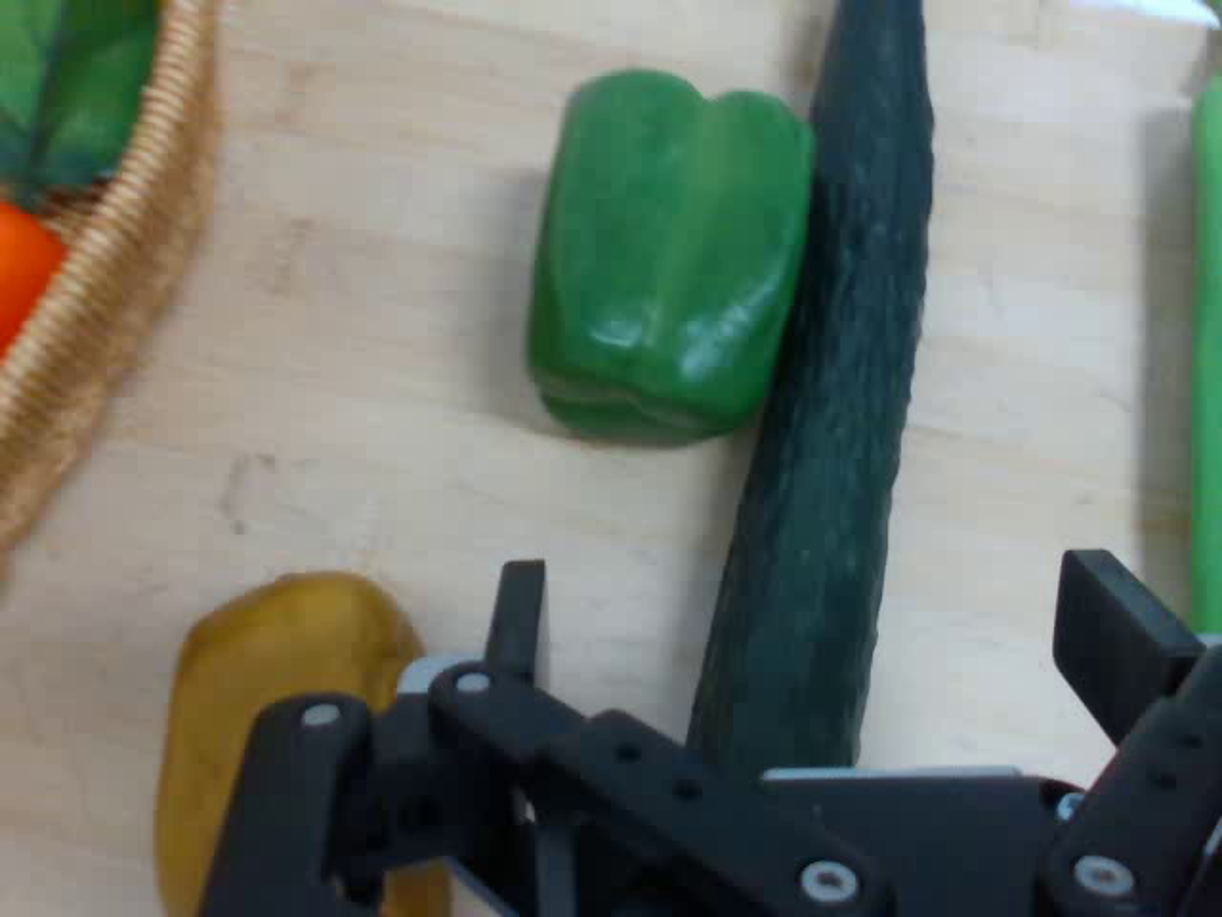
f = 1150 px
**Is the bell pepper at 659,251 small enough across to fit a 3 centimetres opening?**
no

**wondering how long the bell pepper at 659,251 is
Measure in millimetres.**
Estimated 84 millimetres.

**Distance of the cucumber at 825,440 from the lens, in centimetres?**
The depth is 26.1 centimetres.

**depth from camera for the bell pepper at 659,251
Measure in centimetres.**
Looks like 25.5 centimetres.

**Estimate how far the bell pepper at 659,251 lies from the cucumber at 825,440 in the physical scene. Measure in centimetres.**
Around 5.7 centimetres, point to point.

